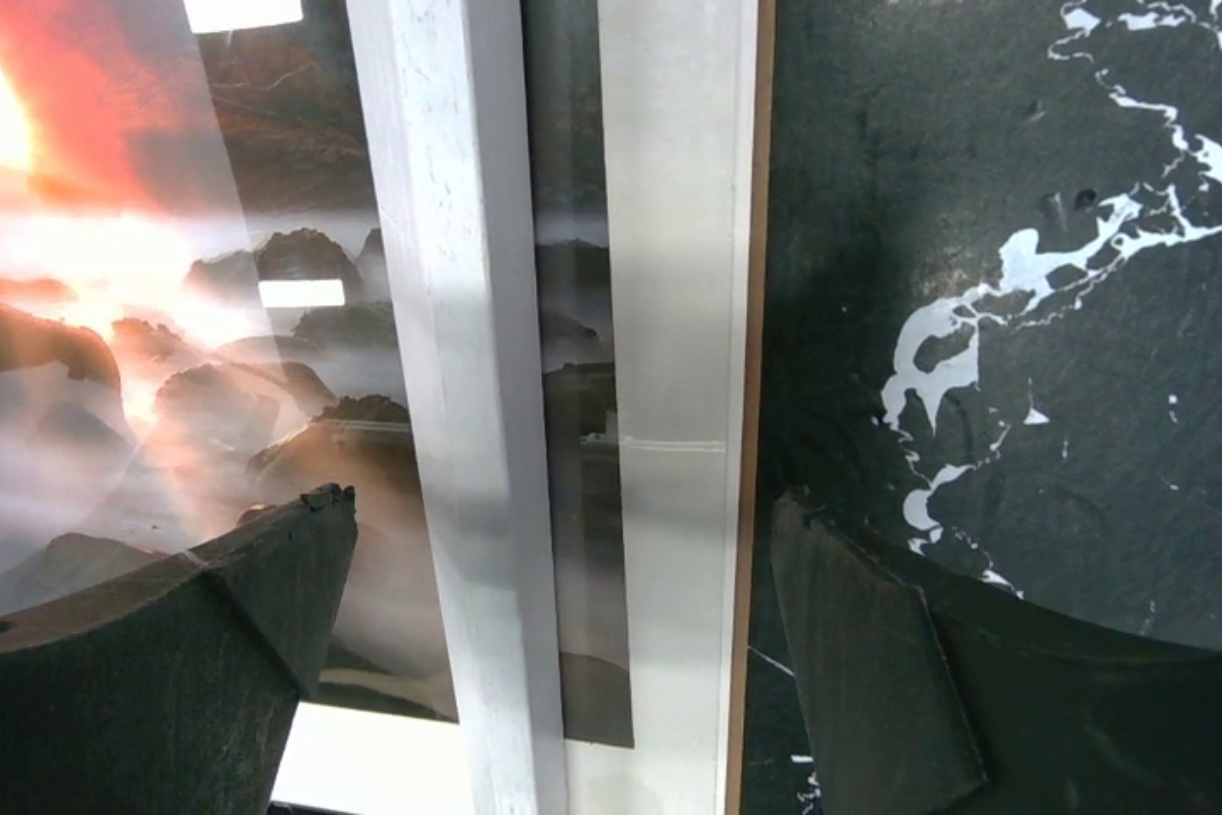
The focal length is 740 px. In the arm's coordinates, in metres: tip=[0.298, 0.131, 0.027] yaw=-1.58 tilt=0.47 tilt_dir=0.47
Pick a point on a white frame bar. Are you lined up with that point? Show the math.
White frame bar: at (438, 46)
Where the gripper would land: (573, 469)
Gap right in the image ≈ -0.010 m
Gap up in the image ≈ 0.083 m
Image right, in the arm's axes = (cos(yaw), sin(yaw)) = (cos(-1.58), sin(-1.58)) = (-0.009, -1.000)
Image up, in the arm's axes = (-sin(yaw), cos(yaw)) = (1.000, -0.009)
Move = gap right × image right + gap up × image up = -0.010 × (-0.009, -1.000) + 0.083 × (1.000, -0.009) = (0.083, 0.009) m
Goal = tip + move = (0.298, 0.131) + (0.083, 0.009) = (0.381, 0.140) m
Length of the move = √(0.083² + 0.009²) = 0.083 m
Lined up (within 0.02 m)? 0.083 ≥ 0.02, so no
